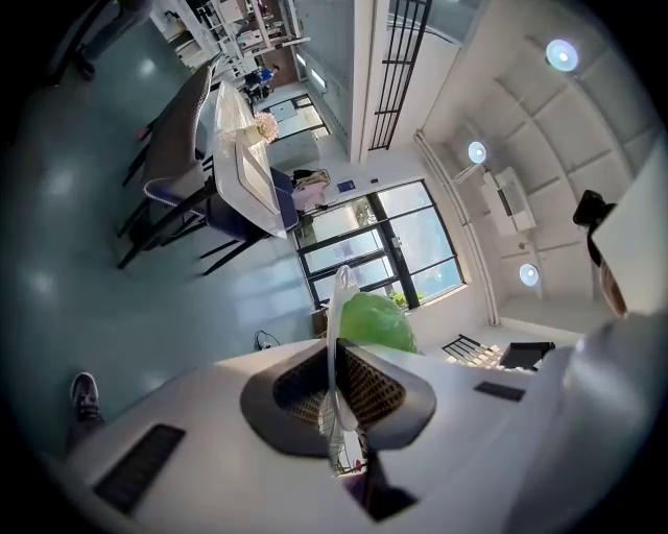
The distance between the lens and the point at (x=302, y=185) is 360.4 cm.
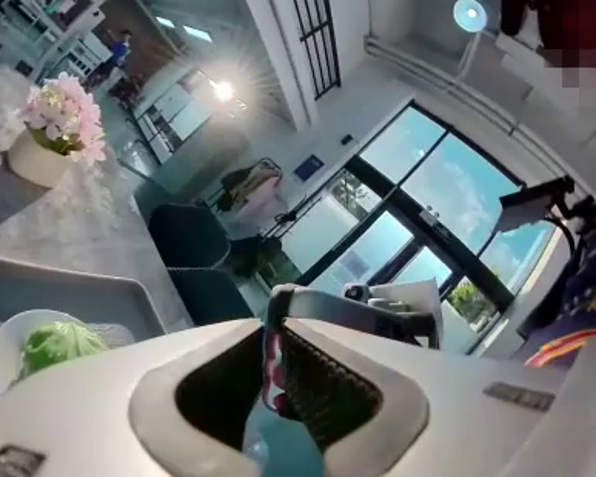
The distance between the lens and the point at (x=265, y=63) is 263.6 cm.
